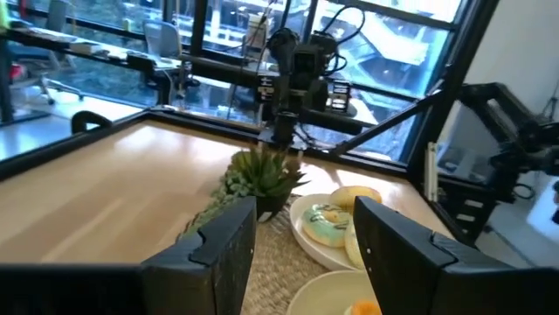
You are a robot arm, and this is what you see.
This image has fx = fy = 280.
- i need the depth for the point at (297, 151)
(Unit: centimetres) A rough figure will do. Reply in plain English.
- The z-distance from the camera to the point at (297, 151) is 76 cm.
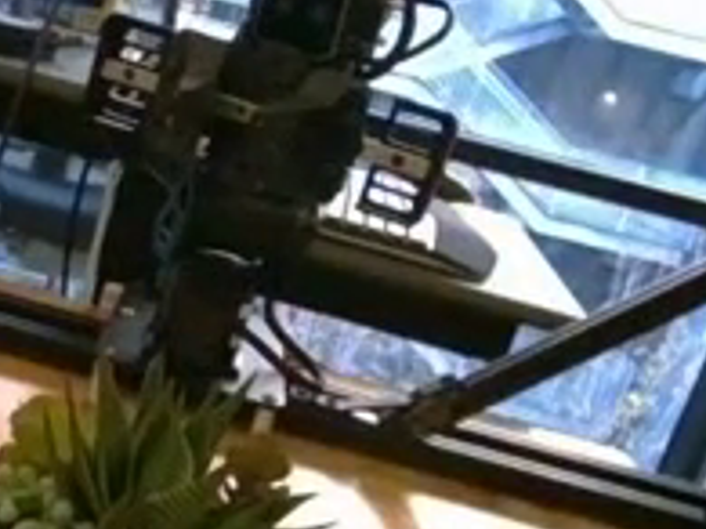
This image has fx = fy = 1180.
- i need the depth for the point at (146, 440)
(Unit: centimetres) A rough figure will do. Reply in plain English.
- The z-distance from the camera to the point at (146, 440) is 40 cm.
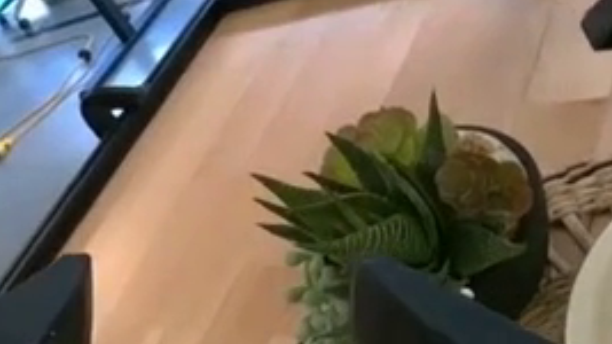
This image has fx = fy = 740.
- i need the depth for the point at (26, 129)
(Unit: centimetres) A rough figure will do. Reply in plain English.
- The z-distance from the camera to the point at (26, 129) is 330 cm.
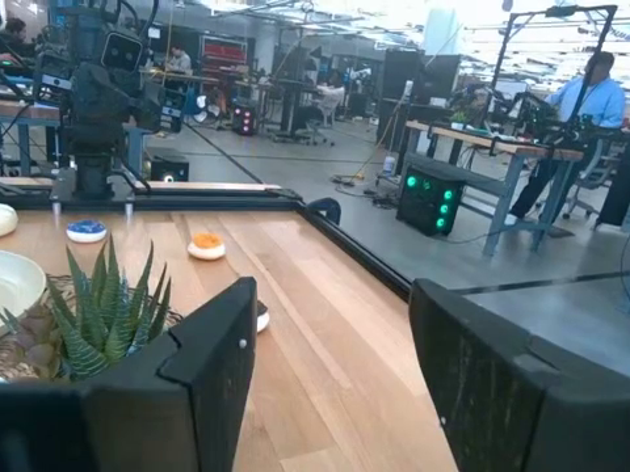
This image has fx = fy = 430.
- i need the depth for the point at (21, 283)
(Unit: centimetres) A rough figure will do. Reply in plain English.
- The z-distance from the camera to the point at (21, 283) is 41 cm.
